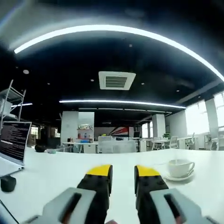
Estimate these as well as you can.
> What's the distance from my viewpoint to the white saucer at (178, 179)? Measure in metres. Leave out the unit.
0.237
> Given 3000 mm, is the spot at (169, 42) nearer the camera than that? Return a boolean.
True
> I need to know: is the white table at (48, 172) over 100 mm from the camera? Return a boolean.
True
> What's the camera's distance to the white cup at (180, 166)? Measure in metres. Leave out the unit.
0.255
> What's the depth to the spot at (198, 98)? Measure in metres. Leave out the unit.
3.703
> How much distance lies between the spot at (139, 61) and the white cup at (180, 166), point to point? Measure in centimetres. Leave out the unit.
249.8
